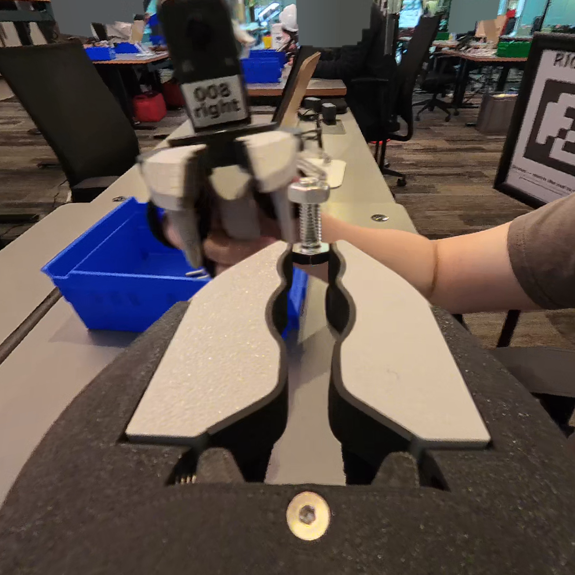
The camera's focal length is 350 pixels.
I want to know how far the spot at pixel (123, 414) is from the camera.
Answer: 2.8 inches
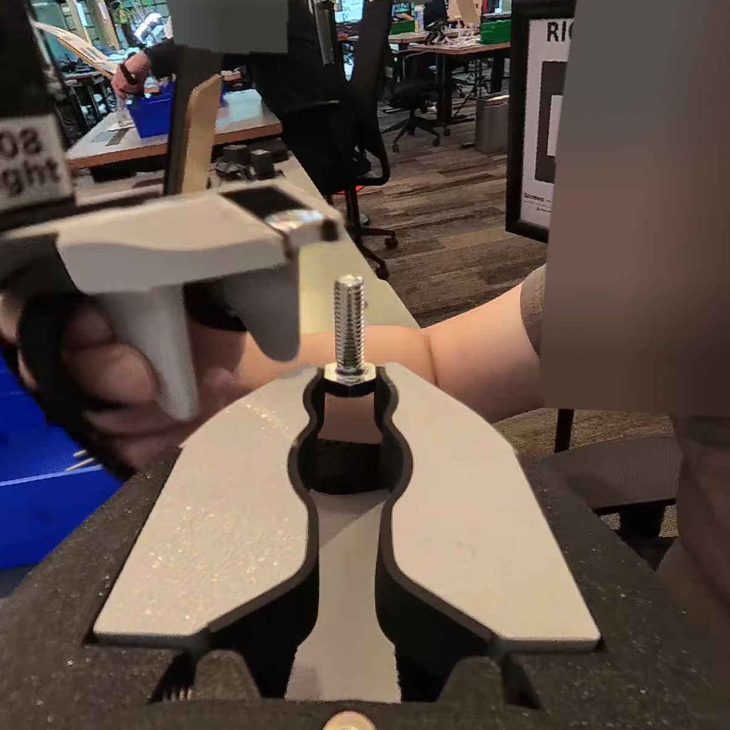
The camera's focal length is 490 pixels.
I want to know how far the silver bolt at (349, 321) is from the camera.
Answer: 4.9 inches
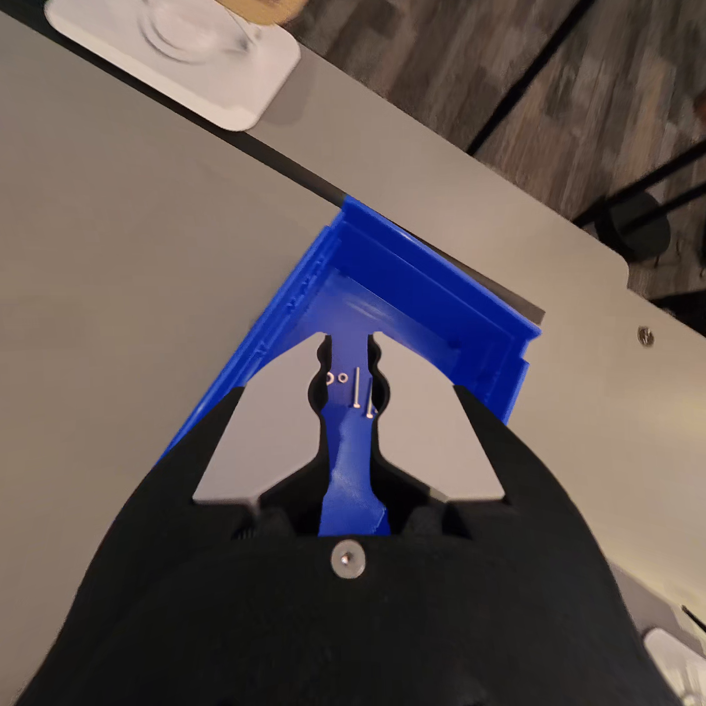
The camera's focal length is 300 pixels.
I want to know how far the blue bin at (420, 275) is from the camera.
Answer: 11.2 inches
